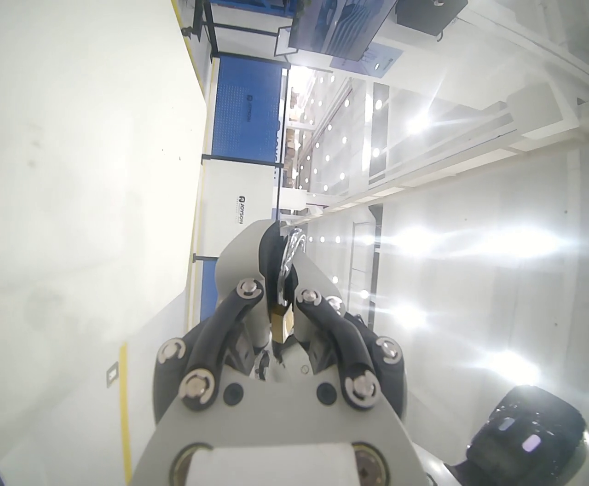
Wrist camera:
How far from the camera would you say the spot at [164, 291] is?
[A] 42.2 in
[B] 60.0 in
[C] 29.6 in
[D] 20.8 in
D
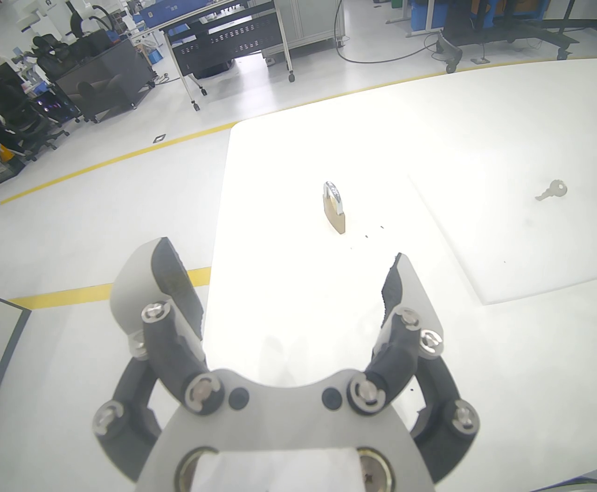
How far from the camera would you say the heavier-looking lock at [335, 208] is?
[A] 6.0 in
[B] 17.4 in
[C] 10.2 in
C
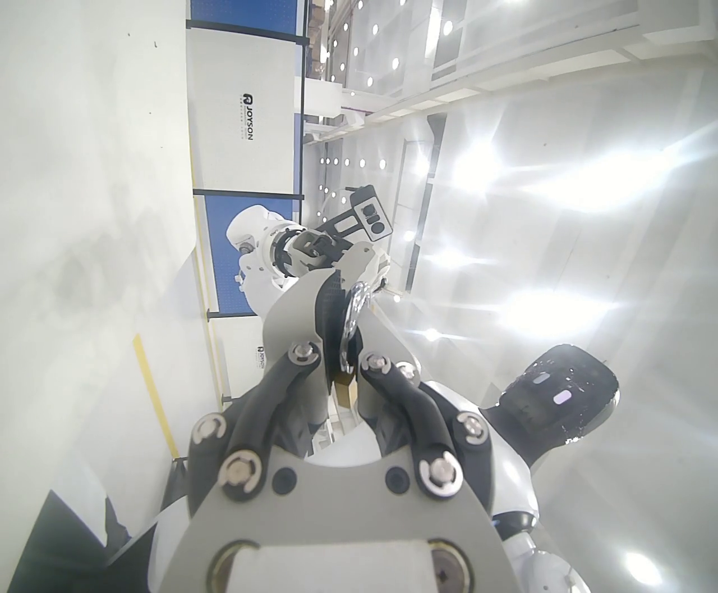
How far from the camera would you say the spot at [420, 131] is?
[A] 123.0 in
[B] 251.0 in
B
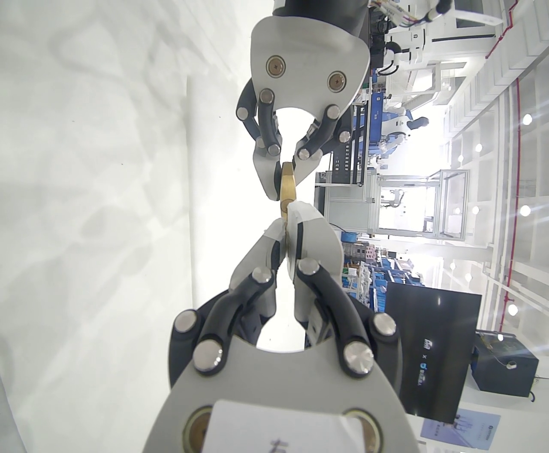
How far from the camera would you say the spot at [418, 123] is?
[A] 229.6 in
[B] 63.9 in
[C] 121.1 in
C
